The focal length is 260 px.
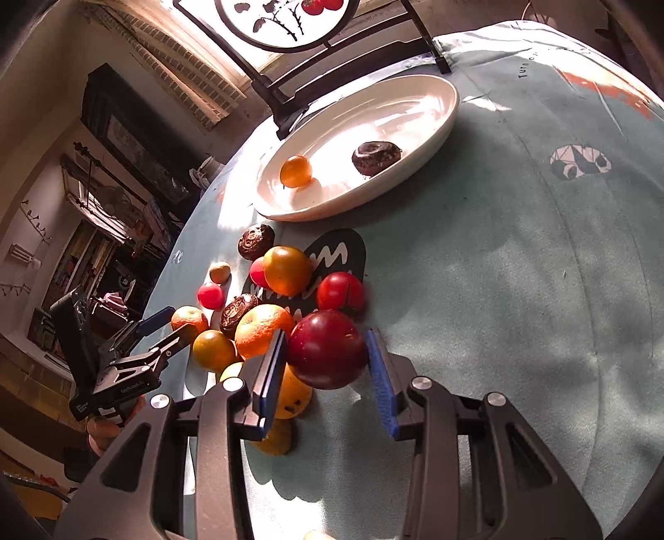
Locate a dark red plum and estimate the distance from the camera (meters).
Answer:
[326, 348], 0.104 meters

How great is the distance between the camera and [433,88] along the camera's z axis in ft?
0.710

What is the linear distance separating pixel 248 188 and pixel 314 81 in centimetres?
26.3

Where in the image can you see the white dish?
(415,137)

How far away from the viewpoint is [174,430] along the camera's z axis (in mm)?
57

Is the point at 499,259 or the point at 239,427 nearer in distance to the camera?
the point at 239,427

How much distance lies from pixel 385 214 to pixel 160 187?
1.968 metres

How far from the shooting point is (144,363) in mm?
169

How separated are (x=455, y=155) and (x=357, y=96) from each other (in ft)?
0.703

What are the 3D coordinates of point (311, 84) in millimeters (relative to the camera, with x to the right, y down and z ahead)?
(-36, -379, 420)

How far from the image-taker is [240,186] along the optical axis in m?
0.439

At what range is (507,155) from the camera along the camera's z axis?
14.1 centimetres

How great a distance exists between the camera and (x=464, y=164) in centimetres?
16.6

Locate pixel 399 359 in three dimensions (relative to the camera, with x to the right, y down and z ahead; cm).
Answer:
(2.8, 3.5, 9.4)

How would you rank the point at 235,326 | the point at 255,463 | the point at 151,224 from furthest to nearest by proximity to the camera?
the point at 151,224 > the point at 235,326 > the point at 255,463

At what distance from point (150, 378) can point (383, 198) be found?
244 mm

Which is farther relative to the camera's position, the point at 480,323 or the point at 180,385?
the point at 180,385

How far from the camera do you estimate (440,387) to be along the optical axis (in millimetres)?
74

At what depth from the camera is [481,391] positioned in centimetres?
9.3
